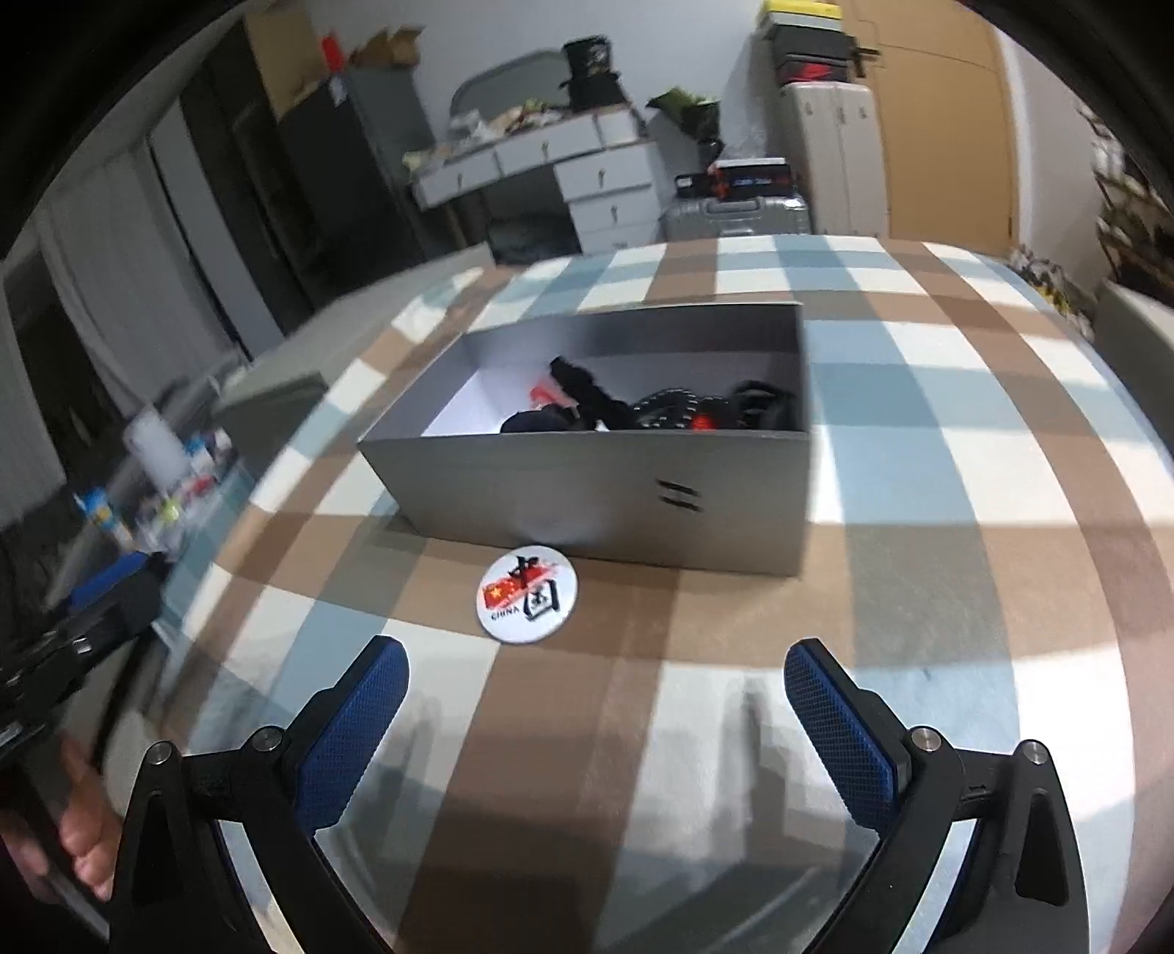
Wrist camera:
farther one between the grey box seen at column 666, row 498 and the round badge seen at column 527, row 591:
round badge
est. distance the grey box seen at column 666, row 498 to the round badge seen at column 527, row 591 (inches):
3
